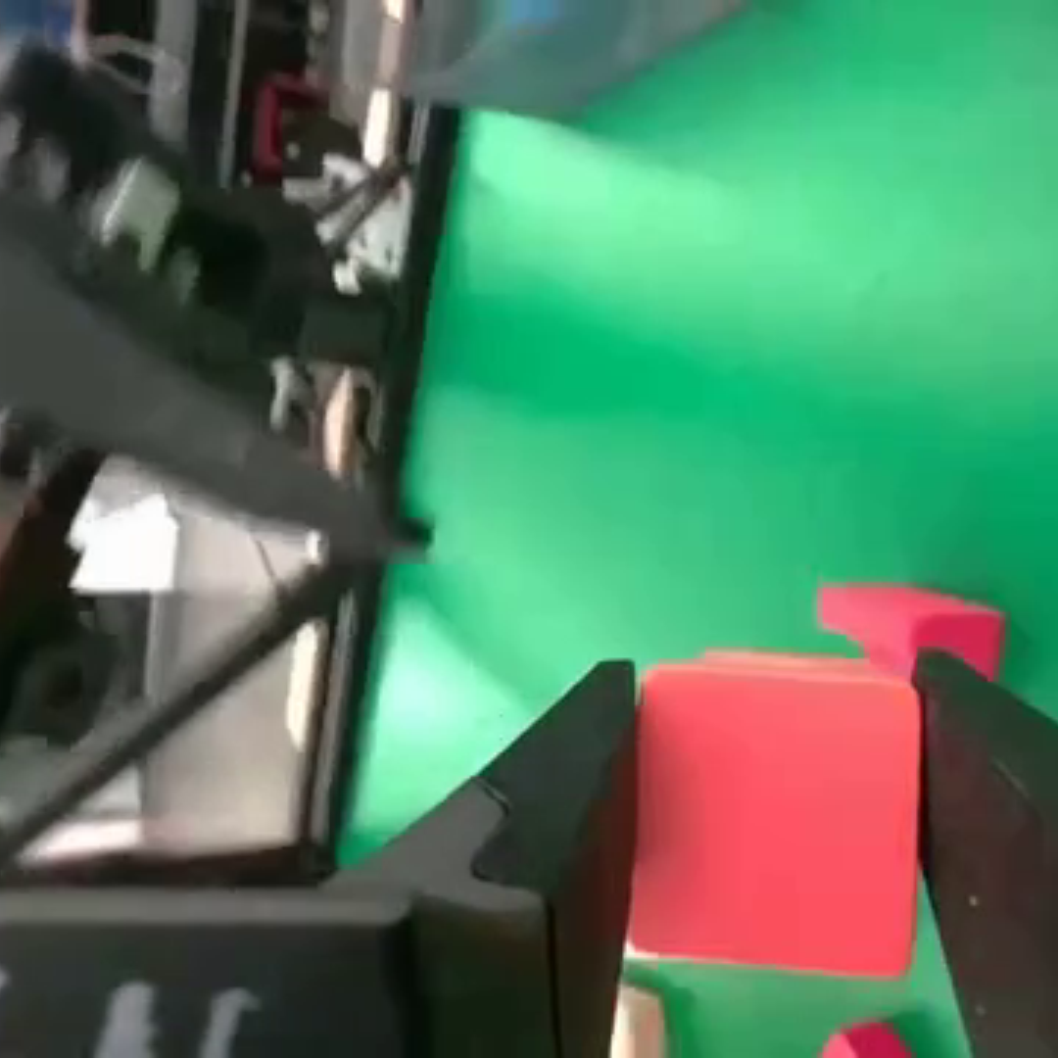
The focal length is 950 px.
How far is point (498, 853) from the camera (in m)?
0.06
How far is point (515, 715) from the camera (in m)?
0.42
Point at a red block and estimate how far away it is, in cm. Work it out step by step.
Location: (780, 745)
Edges: (770, 965), (783, 665)
Apparent size = sqrt((783 - 770)**2 + (965 - 665)**2) = 300 px
Real size ~ 3.0 cm
Depth = focal length * real size / apparent size = 950 * 3.0 / 300 = 9.5 cm
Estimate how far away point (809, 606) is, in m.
0.26
